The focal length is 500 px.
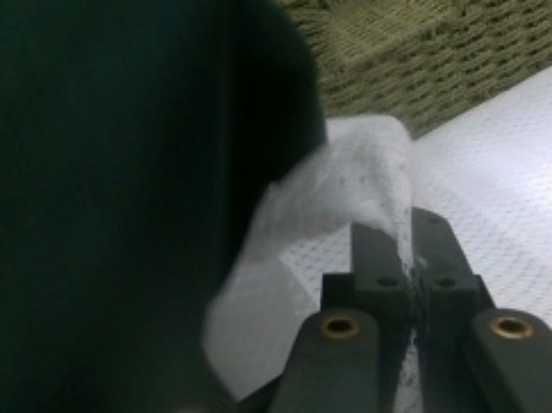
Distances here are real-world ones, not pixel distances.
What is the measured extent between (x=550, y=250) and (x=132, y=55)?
21.5 centimetres

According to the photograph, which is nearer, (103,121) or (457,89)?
(103,121)

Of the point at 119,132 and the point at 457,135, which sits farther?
the point at 457,135

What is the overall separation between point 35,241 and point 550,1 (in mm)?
346

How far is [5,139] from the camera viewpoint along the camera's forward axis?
0.087 meters

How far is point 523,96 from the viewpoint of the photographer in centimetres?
32.0

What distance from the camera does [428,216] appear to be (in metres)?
0.112

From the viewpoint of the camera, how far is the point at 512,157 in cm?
28.3

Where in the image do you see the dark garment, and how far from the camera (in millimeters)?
(42, 194), 87 millimeters

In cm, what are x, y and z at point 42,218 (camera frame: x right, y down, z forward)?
(-3.8, 0.2, 8.7)

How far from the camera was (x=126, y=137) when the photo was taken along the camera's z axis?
92 millimetres

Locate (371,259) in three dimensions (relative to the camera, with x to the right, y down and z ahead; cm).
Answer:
(1.8, 1.0, 8.9)

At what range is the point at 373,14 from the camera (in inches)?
11.77

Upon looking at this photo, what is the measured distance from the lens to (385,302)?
0.080 metres

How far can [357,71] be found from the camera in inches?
11.37

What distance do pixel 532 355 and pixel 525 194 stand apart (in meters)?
0.227

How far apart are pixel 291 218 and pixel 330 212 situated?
0.071 feet

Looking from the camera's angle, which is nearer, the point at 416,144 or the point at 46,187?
the point at 46,187
